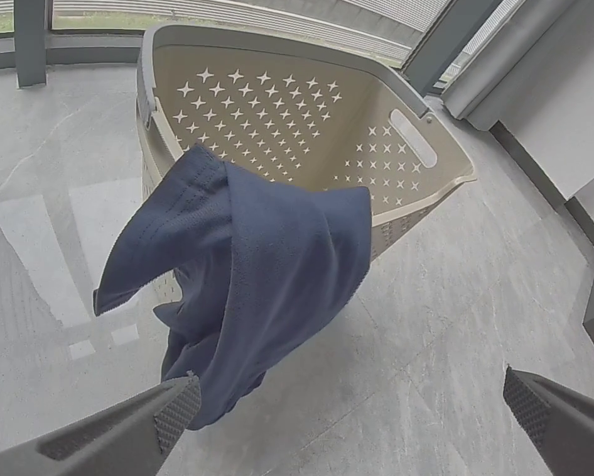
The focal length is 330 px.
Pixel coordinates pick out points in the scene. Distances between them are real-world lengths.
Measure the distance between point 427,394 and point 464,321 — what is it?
9.44 inches

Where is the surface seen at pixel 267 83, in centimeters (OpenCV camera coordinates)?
(-4.3, -20.2, 40.5)

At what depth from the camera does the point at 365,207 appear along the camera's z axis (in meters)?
0.239

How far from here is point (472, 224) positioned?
986mm

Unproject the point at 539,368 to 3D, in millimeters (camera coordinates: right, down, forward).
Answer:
(670, 385, 735)

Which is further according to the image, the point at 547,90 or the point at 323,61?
the point at 547,90

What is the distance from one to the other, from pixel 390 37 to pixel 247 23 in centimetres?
68.1

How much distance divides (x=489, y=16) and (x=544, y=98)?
0.648 meters

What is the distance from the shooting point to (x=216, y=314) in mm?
215

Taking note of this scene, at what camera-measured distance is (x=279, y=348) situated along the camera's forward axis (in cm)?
26.1

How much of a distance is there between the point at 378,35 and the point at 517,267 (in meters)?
1.081

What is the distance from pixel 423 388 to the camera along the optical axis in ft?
1.894

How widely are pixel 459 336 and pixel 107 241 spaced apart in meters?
0.745

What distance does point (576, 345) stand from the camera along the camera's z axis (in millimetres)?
875

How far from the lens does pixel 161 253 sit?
0.623 feet

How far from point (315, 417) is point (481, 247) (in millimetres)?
766

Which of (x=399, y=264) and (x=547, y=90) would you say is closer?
(x=399, y=264)

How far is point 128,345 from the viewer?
1.434 feet

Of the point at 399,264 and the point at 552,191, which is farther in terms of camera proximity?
the point at 552,191

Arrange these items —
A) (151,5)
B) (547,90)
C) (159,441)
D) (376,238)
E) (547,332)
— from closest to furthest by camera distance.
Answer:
(159,441) → (376,238) → (151,5) → (547,332) → (547,90)

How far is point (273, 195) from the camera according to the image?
0.186 m

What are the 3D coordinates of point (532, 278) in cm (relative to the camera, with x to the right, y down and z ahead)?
(83.1, 15.8, 97.5)

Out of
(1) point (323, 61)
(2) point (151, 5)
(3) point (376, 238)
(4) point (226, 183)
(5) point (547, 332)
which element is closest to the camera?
(4) point (226, 183)
